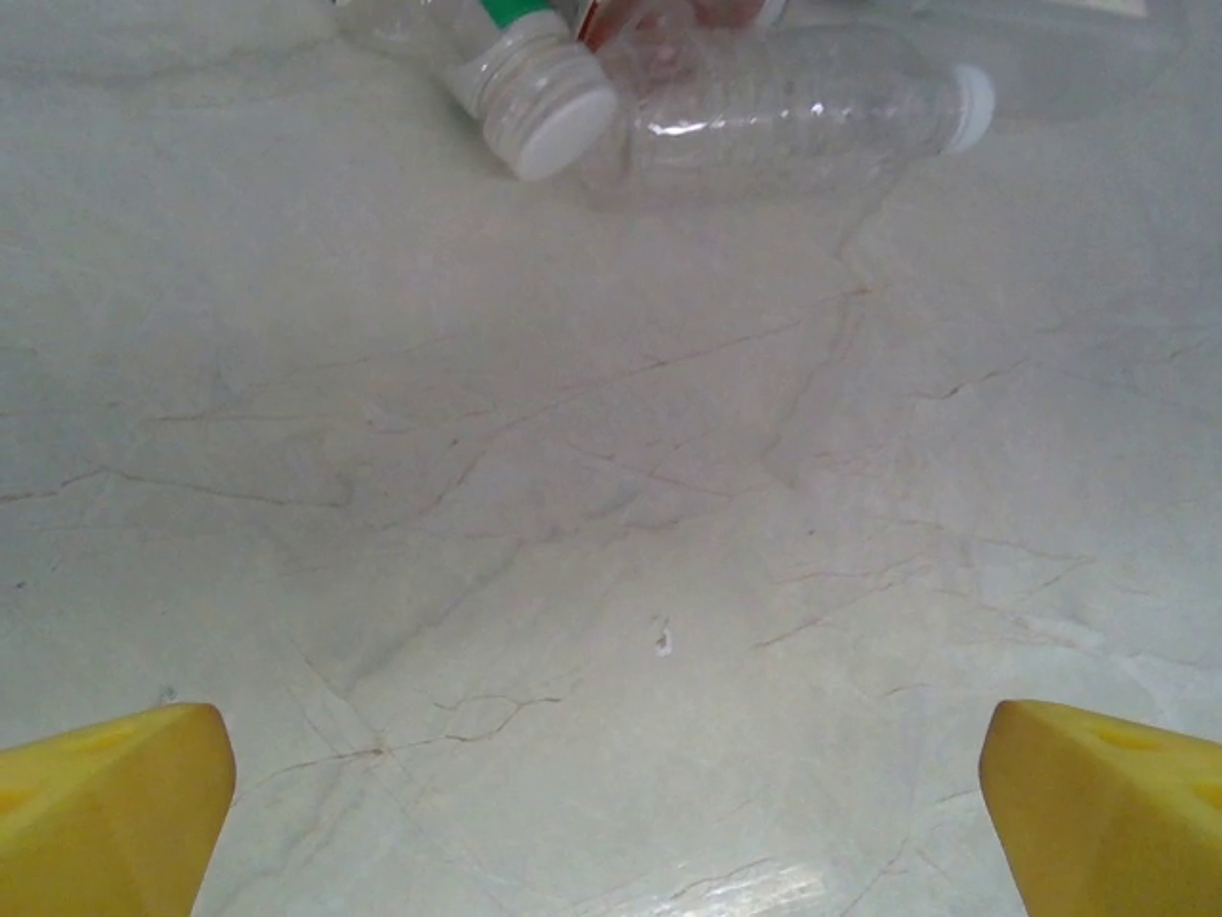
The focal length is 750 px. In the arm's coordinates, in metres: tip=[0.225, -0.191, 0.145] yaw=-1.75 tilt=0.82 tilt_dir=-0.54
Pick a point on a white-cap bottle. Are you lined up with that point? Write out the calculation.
White-cap bottle: at (526, 106)
Spot straight below the gripper: (442, 717)
Gap right in the picture ≈ 0.006 m
Gap up in the picture ≈ 0.168 m
Picture right, in the arm's axes = (cos(yaw), sin(yaw)) = (cos(-1.75), sin(-1.75)) = (-0.178, -0.984)
Picture up, in the arm's axes = (-sin(yaw), cos(yaw)) = (0.984, -0.178)
Move = gap right × picture right + gap up × picture up = 0.006 × (-0.178, -0.984) + 0.168 × (0.984, -0.178) = (0.164, -0.036) m
Target = tip + move = (0.225, -0.191) + (0.164, -0.036) = (0.389, -0.227) m
Length of the move = √(0.164² + (-0.036)²) = 0.168 m
Lined up (within 0.02 m)? 0.168 ≥ 0.02, so no
